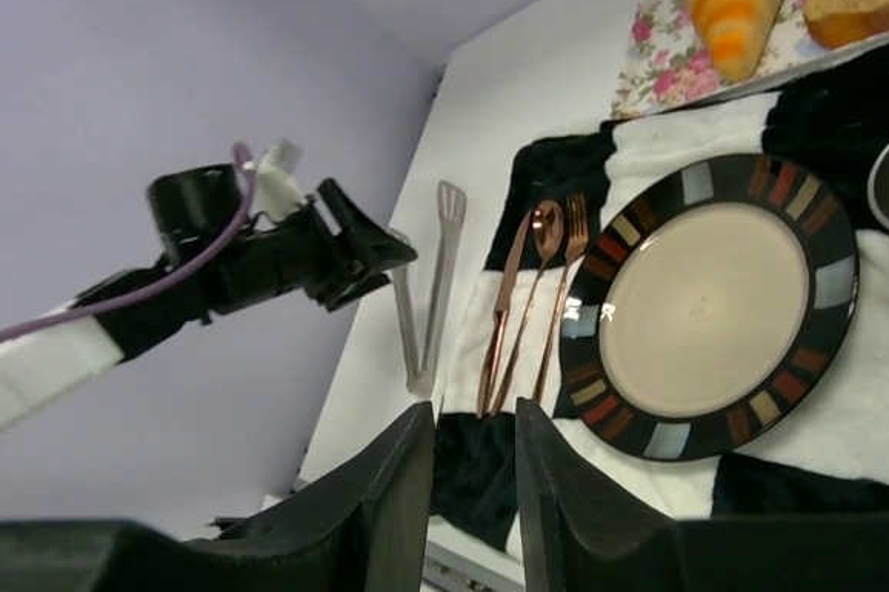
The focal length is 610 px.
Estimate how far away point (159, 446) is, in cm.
76.0
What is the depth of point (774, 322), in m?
0.374
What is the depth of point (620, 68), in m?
0.613
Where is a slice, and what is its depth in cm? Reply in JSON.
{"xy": [855, 2], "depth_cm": 40.7}
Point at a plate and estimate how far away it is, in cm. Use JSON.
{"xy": [709, 306], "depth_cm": 41.5}
